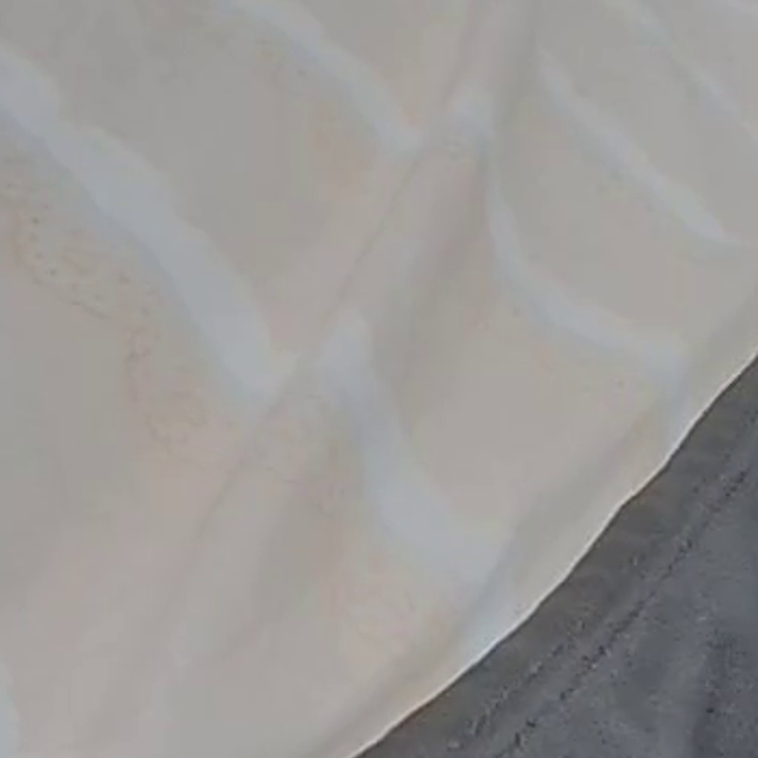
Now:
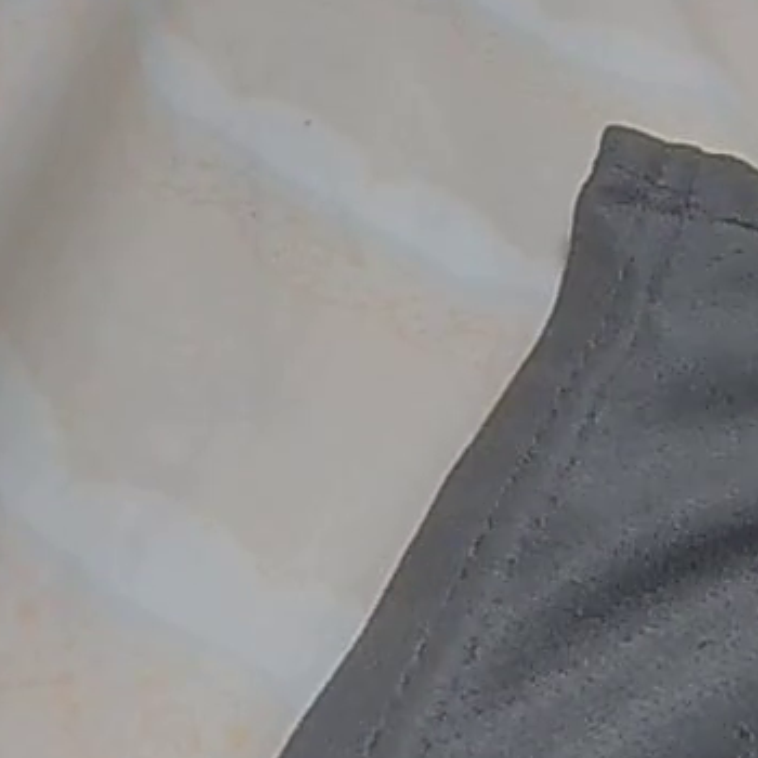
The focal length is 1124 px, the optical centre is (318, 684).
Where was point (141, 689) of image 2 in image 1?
[575, 377]
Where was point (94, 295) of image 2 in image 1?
[524, 176]
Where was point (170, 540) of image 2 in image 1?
[580, 313]
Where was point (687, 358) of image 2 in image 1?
out of view
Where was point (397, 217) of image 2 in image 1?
[673, 198]
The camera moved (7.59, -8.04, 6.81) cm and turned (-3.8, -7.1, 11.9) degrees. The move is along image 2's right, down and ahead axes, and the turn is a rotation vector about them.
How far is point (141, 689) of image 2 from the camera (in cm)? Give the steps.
Match in image 1: (575, 377)
Lens distortion: too large to triangulate
Estimated depth ~ 12.0 cm
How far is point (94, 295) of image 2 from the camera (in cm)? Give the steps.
Match in image 1: (524, 176)
Lens distortion: too large to triangulate
Estimated depth ~ 14.4 cm
